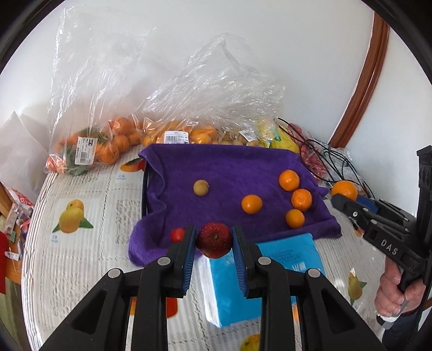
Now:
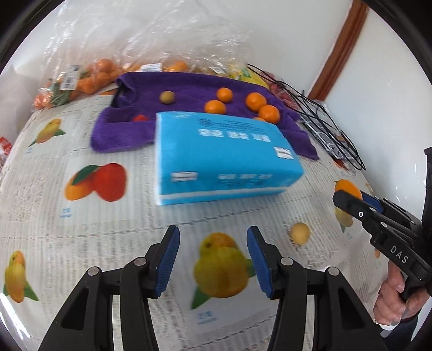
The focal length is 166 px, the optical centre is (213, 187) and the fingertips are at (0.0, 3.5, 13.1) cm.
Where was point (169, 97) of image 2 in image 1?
[202, 189]
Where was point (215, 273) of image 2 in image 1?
out of view
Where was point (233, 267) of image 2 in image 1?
out of view
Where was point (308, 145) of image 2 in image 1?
[334, 227]
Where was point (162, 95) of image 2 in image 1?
[195, 186]
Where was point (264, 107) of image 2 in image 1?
[297, 192]
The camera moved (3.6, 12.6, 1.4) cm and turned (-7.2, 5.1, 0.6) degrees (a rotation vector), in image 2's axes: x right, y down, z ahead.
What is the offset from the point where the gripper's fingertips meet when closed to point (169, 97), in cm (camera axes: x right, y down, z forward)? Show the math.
Same point in image 1: (202, 189)
Lens distortion: too large to triangulate
Estimated depth ≈ 24.9 cm
Right of the camera ≈ -7.7 cm
Down from the camera ≈ -15.5 cm
From the fingertips = (right, down, depth) − fingertips = (-7.7, -15.5, 24.9) − (0.0, 3.5, 13.1) = (-7.7, -19.0, 11.8) cm
Would the fingertips close on that exact spot? no
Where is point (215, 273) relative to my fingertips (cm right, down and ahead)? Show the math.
Same point in image 1: out of view, so can't triangulate
Estimated depth ≈ 13.6 cm
Right of the camera ≈ 0.2 cm
Down from the camera ≈ 7.7 cm
From the fingertips = (right, down, depth) − fingertips = (0.2, 7.7, 13.6) − (0.0, 3.5, 13.1) = (0.2, 4.2, 0.5) cm
Would the fingertips close on that exact spot? no
